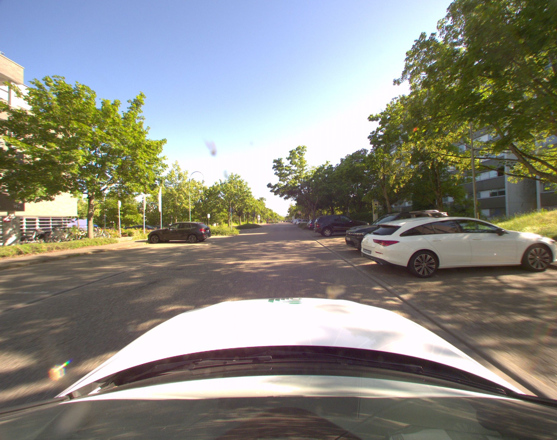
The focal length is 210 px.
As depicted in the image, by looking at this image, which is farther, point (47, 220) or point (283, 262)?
point (47, 220)

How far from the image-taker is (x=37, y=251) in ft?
32.7

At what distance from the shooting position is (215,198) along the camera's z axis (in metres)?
40.1

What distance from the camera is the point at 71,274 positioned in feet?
21.0

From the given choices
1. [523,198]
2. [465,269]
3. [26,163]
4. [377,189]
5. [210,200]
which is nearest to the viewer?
[465,269]

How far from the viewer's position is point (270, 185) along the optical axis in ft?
102

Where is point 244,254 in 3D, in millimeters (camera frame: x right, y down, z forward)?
(-1729, 1578, 9370)

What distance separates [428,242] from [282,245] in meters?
8.24

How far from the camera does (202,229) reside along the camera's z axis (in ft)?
49.8

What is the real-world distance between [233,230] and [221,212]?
2901 centimetres

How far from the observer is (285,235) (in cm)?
1976

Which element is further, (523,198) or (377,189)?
(523,198)

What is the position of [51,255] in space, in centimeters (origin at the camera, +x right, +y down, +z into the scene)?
(-1025, 162, 924)

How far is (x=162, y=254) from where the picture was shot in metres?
10.0

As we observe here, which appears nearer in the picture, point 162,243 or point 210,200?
point 162,243

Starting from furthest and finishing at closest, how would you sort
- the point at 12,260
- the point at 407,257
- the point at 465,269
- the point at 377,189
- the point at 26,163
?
the point at 377,189 → the point at 26,163 → the point at 12,260 → the point at 465,269 → the point at 407,257

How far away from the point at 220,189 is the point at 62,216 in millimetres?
21974

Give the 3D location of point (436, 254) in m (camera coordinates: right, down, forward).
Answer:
(3.75, 0.85, 5.06)

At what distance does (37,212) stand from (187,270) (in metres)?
24.7

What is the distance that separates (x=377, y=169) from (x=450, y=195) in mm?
11553

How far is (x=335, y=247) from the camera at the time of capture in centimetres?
1058

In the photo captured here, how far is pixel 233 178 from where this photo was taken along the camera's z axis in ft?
143

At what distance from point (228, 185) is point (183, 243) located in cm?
2761
